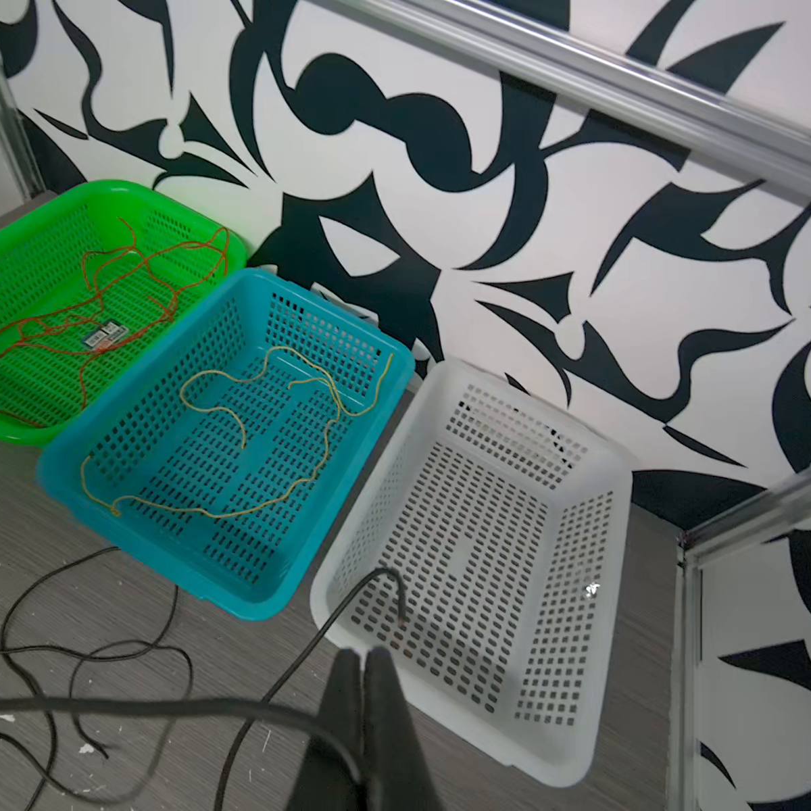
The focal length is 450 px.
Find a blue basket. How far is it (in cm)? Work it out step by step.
Pixel: (164, 454)
Endpoints: (146, 564), (299, 287)
Span in the image = sqrt((299 - 146)^2 + (564 - 287)^2) = 316 px
True span: about 35.1 cm
Depth = focal length * true span / span in the image = 450 * 35.1 / 316 = 50.0 cm
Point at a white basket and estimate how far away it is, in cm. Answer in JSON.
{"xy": [493, 505], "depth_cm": 58.8}
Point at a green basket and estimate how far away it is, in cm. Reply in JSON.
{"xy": [15, 277], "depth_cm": 57.9}
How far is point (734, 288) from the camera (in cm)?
44.1
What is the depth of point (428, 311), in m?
0.620
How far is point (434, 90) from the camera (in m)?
0.445
